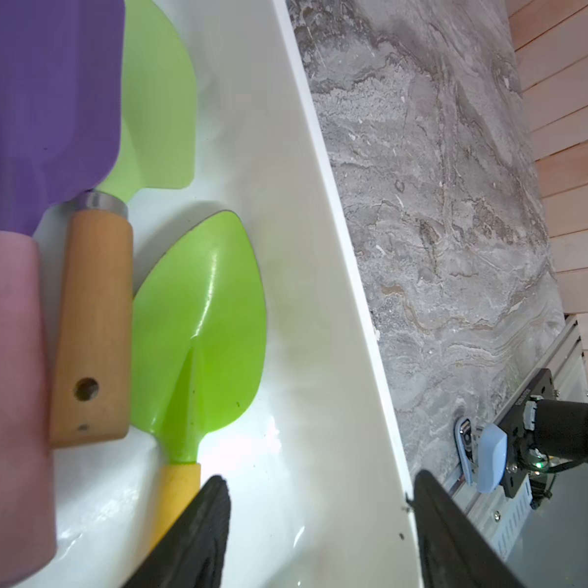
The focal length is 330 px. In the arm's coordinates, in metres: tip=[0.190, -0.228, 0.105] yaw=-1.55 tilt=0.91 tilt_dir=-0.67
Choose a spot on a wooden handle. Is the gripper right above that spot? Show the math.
Wooden handle: pixel (94, 331)
Where the gripper would land: (207, 437)
Offset right in the image ~ -0.053 m
Offset up in the image ~ 0.043 m
Image right, in the arm's axes = (cos(yaw), sin(yaw)) = (cos(-1.55), sin(-1.55)) = (0.021, -1.000)
Image up, in the arm's axes = (-sin(yaw), cos(yaw)) = (1.000, 0.021)
Move = offset right * image right + offset up * image up = -0.053 * (0.021, -1.000) + 0.043 * (1.000, 0.021) = (0.042, 0.054) m
Goal = tip + move = (0.190, -0.228) + (0.042, 0.054) = (0.232, -0.174) m
Distance to move = sqrt(0.042**2 + 0.054**2) = 0.068 m
Lined up (within 0.02 m)? 0.068 >= 0.02, so no
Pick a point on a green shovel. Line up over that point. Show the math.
Green shovel: pixel (205, 325)
Where the gripper would land: (207, 437)
Offset right in the image ~ -0.008 m
Offset up in the image ~ 0.050 m
Image right, in the arm's axes = (cos(yaw), sin(yaw)) = (cos(-1.55), sin(-1.55)) = (0.021, -1.000)
Image up, in the arm's axes = (-sin(yaw), cos(yaw)) = (1.000, 0.021)
Move = offset right * image right + offset up * image up = -0.008 * (0.021, -1.000) + 0.050 * (1.000, 0.021) = (0.050, 0.009) m
Goal = tip + move = (0.190, -0.228) + (0.050, 0.009) = (0.240, -0.219) m
Distance to move = sqrt(0.050**2 + 0.009**2) = 0.051 m
Already lined up (within 0.02 m)? 0.051 >= 0.02, so no
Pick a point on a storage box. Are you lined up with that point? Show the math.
Storage box: pixel (342, 256)
Where the gripper would land: (207, 437)
Offset right in the image ~ 0.026 m
Offset up in the image ~ 0.074 m
Image right, in the arm's axes = (cos(yaw), sin(yaw)) = (cos(-1.55), sin(-1.55)) = (0.021, -1.000)
Image up, in the arm's axes = (-sin(yaw), cos(yaw)) = (1.000, 0.021)
Move = offset right * image right + offset up * image up = 0.026 * (0.021, -1.000) + 0.074 * (1.000, 0.021) = (0.075, -0.024) m
Goal = tip + move = (0.190, -0.228) + (0.075, -0.024) = (0.265, -0.252) m
Distance to move = sqrt(0.075**2 + (-0.024)**2) = 0.079 m
Lined up (within 0.02 m)? 0.079 >= 0.02, so no
